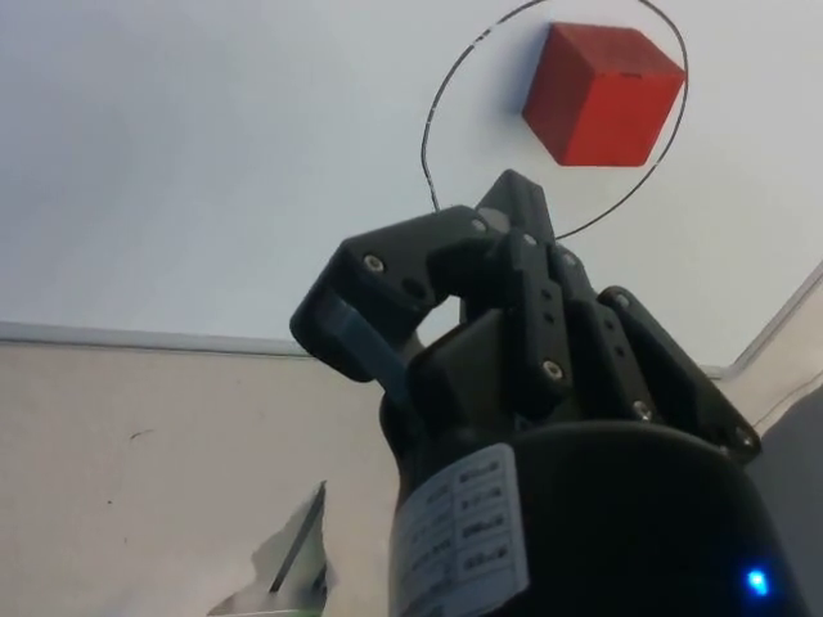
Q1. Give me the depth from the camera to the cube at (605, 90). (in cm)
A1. In camera coordinates, the cube at (605, 90) has a depth of 36.2 cm.

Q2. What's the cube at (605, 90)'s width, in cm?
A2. A gripper closing on the cube at (605, 90) needs an opening of about 6.8 cm.

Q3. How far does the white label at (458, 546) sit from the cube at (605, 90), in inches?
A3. From the cube at (605, 90) to the white label at (458, 546) it is 11.7 in.

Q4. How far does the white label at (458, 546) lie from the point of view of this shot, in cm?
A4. Relative to the camera, the white label at (458, 546) sits at a depth of 11.2 cm.

